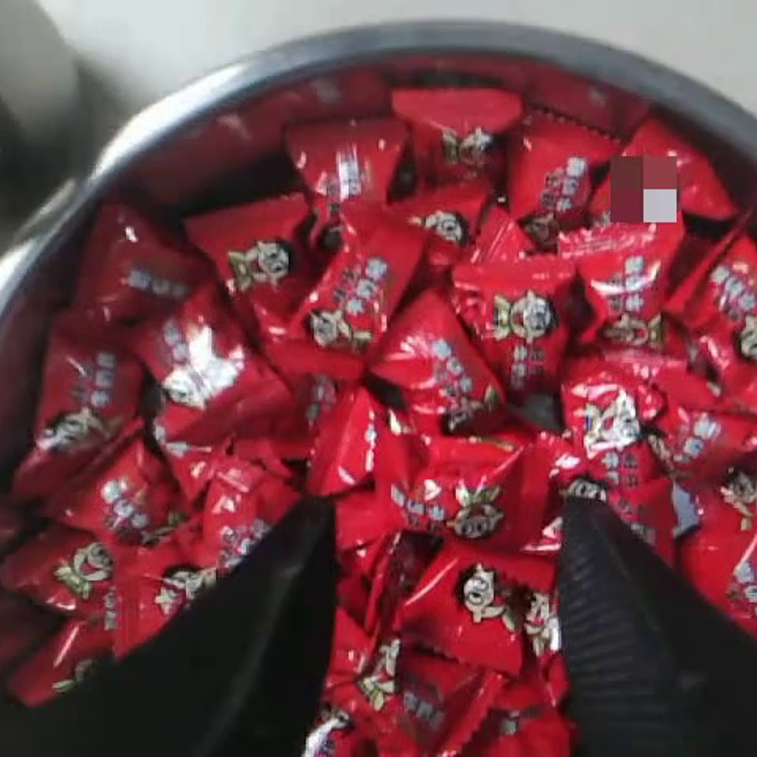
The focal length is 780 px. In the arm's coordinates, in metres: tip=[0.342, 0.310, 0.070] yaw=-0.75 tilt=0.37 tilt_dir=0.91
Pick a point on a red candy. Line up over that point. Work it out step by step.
Red candy: at (458, 125)
Going straight down, the gripper lands at: (454, 497)
Offset right in the image: about -0.001 m
Offset up in the image: about 0.084 m
Image right, in the arm's axes = (cos(yaw), sin(yaw)) = (cos(-0.75), sin(-0.75)) = (0.732, -0.682)
Image up, in the arm's axes = (-sin(yaw), cos(yaw)) = (0.682, 0.732)
Move = offset right * image right + offset up * image up = -0.001 * (0.732, -0.682) + 0.084 * (0.682, 0.732) = (0.057, 0.062) m
Target = tip + move = (0.342, 0.310) + (0.057, 0.062) = (0.399, 0.372) m
Distance to move = sqrt(0.057^2 + 0.062^2) = 0.084 m
Lined up before the move (within 0.02 m)? 0.084 >= 0.02, so no
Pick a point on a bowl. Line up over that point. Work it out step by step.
Bowl: at (205, 149)
Going straight down, the gripper lands at: (454, 497)
Offset right in the image: about -0.059 m
Offset up in the image: about 0.078 m
Image right, in the arm's axes = (cos(yaw), sin(yaw)) = (cos(-0.75), sin(-0.75)) = (0.732, -0.682)
Image up, in the arm's axes = (-sin(yaw), cos(yaw)) = (0.682, 0.732)
Move = offset right * image right + offset up * image up = -0.059 * (0.732, -0.682) + 0.078 * (0.682, 0.732) = (0.010, 0.097) m
Target = tip + move = (0.342, 0.310) + (0.010, 0.097) = (0.352, 0.407) m
Distance to move = sqrt(0.010^2 + 0.097^2) = 0.098 m
Lined up before the move (within 0.02 m)? 0.098 >= 0.02, so no
